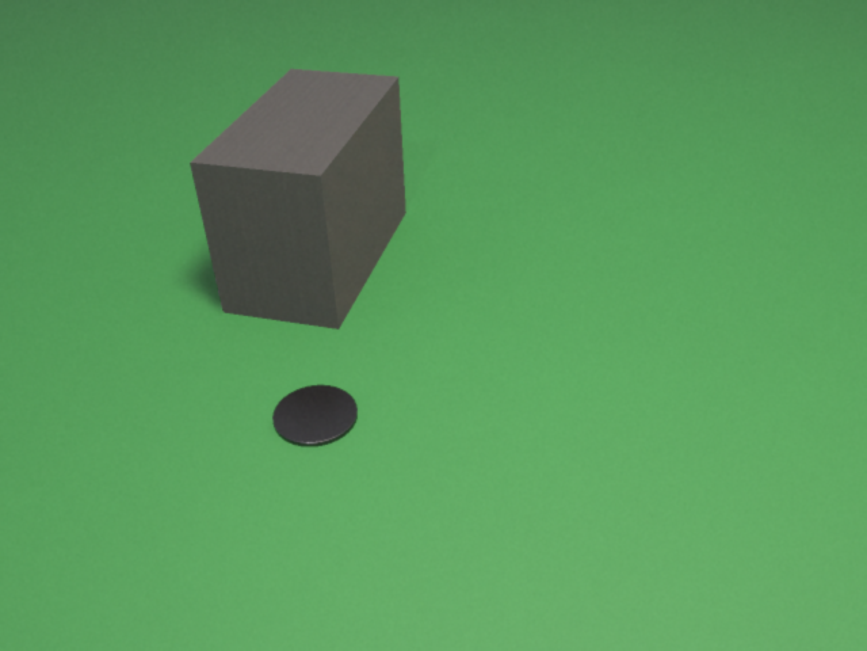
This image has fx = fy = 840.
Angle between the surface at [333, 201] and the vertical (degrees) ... 0
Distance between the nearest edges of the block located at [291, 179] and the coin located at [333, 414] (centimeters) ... 3.0
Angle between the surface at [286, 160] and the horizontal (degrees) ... 0
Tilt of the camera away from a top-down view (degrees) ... 53
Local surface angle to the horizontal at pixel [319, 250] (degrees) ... 90
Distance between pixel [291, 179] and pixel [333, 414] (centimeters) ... 7.1
